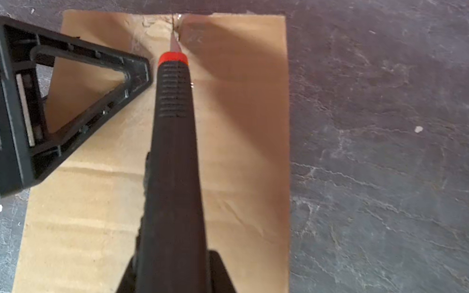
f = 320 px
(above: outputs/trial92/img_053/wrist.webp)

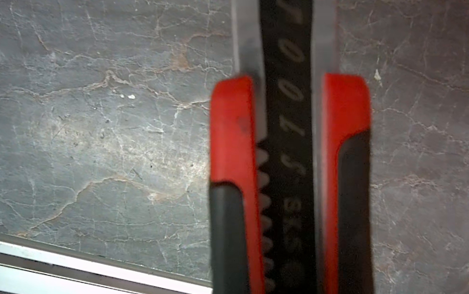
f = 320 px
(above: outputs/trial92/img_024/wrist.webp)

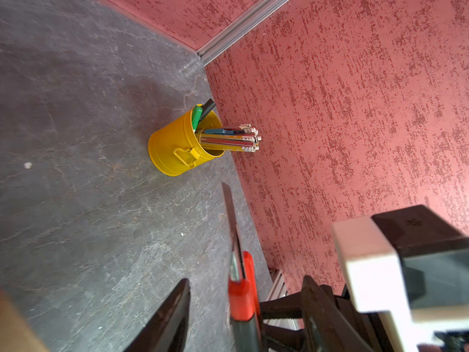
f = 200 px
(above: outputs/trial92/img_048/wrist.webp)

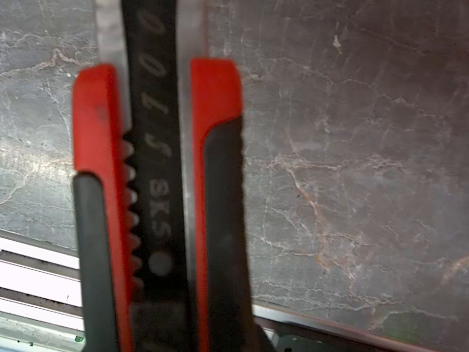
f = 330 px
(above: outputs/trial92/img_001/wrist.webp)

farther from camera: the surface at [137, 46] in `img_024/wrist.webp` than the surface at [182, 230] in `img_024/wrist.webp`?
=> No.
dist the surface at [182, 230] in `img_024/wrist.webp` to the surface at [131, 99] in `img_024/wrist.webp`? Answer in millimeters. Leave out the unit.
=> 97
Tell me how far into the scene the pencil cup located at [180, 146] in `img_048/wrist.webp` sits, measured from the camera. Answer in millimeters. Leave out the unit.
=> 337
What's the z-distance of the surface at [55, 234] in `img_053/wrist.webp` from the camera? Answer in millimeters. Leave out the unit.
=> 153
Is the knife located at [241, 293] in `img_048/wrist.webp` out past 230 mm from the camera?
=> No.
